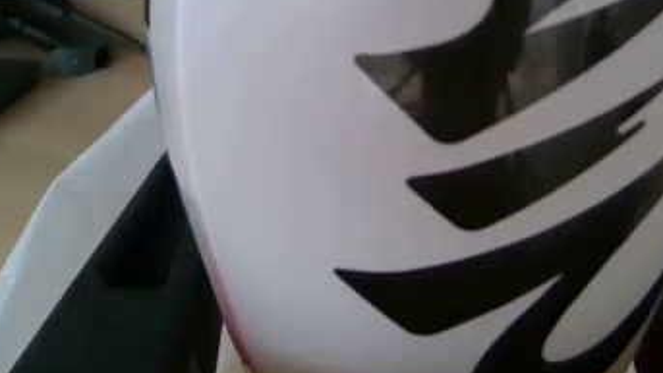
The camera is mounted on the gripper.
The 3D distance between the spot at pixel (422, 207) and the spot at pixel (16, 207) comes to 13 inches.
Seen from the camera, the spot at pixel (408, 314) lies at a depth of 3 inches.
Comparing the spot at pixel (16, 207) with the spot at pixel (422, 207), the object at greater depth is the spot at pixel (16, 207).
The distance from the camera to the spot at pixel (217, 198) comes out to 3 inches.
